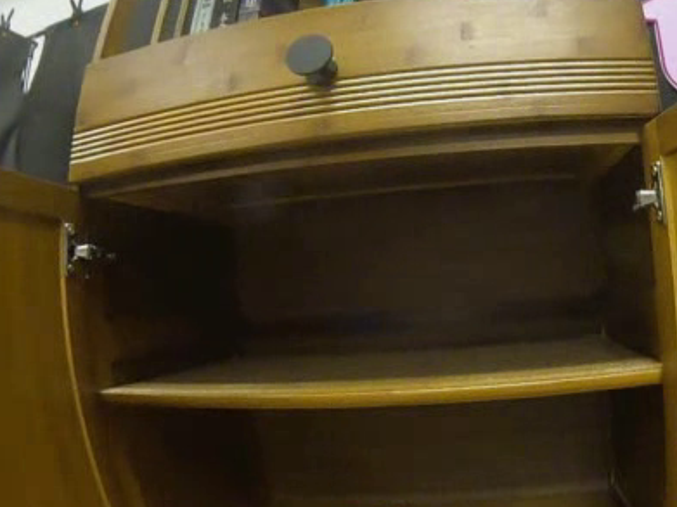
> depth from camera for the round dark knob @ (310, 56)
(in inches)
17.2 in
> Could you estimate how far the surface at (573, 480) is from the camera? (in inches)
30.0 in
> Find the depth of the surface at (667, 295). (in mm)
358 mm
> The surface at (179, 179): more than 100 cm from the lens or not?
No
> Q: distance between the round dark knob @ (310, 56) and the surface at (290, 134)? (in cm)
7.7 cm
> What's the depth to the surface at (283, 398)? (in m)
0.480 m
